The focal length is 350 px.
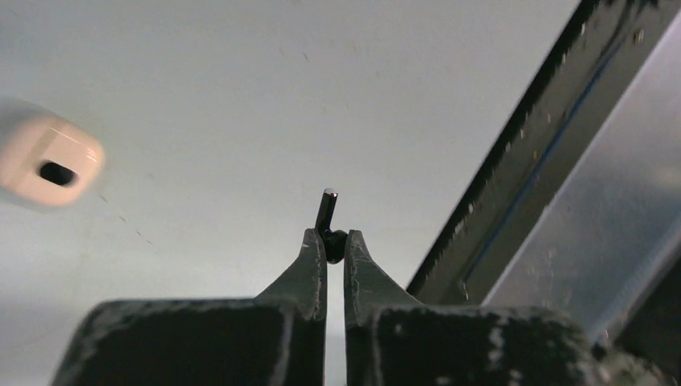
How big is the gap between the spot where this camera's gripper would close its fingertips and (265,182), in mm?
150

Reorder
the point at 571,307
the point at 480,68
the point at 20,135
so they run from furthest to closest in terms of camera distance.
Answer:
the point at 571,307 → the point at 480,68 → the point at 20,135

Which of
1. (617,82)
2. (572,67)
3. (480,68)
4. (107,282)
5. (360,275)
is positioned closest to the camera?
(360,275)

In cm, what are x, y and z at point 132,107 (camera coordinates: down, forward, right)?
(-5.7, 22.7, -13.9)

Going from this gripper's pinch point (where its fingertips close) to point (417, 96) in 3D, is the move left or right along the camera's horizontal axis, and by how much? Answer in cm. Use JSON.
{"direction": "right", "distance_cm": 6.8}

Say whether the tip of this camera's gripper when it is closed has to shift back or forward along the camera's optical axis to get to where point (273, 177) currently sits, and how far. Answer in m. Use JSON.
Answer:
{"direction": "forward", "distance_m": 0.135}

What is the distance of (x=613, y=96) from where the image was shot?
401 mm

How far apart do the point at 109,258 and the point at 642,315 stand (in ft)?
3.05

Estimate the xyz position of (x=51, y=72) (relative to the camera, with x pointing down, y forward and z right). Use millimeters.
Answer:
(-72, 204, -173)

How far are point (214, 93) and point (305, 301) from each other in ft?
0.68

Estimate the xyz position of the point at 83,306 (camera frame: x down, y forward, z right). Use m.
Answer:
(0.088, 0.265, -0.202)

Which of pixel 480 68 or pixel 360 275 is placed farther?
pixel 480 68

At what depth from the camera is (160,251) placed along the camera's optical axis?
0.27 m

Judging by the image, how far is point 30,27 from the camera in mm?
193

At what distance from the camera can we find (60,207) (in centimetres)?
23.3

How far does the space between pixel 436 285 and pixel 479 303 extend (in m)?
0.09

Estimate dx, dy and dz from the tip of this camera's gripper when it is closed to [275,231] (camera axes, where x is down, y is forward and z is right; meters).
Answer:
(0.014, 0.155, -0.058)

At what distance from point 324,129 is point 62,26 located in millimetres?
176

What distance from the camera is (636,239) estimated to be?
0.56 meters

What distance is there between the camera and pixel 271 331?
34 millimetres

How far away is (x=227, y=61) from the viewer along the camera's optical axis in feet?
0.78

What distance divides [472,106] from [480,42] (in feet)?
0.19

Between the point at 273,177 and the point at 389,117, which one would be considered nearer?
the point at 273,177

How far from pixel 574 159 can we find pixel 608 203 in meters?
0.13

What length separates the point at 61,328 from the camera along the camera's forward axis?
0.27 meters

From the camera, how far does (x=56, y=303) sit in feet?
0.84

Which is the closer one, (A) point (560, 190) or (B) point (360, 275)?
(B) point (360, 275)
